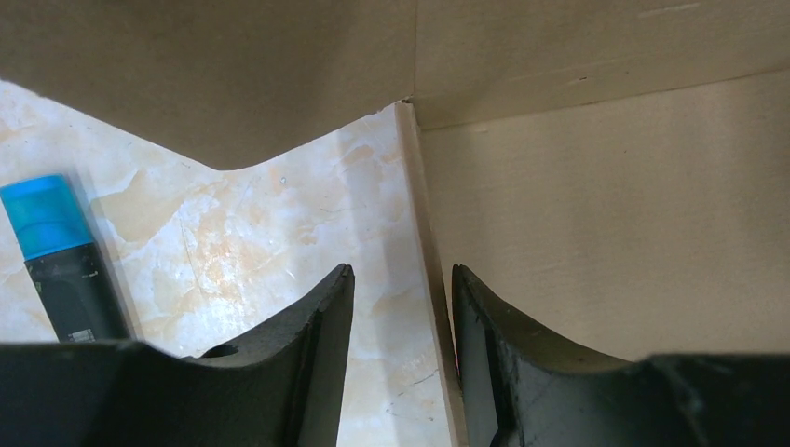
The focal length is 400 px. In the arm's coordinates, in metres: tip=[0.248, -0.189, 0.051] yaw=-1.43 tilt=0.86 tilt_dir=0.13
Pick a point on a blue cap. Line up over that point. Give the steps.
Blue cap: at (47, 223)
Going straight down, the gripper lands at: (400, 264)
Gap right in the picture ~ -0.148 m
Gap up in the picture ~ 0.020 m
Picture right, in the arm's axes = (cos(yaw), sin(yaw)) = (cos(-1.43), sin(-1.43)) = (0.140, -0.990)
Picture up, in the arm's axes = (-sin(yaw), cos(yaw)) = (0.990, 0.140)
Move = gap right * picture right + gap up * picture up = -0.148 * (0.140, -0.990) + 0.020 * (0.990, 0.140) = (-0.001, 0.149) m
Target = tip + move = (0.248, -0.189) + (-0.001, 0.149) = (0.247, -0.040) m
Distance to move = sqrt((-0.001)**2 + 0.149**2) = 0.149 m
Already lined up (within 0.02 m)? 0.149 >= 0.02, so no
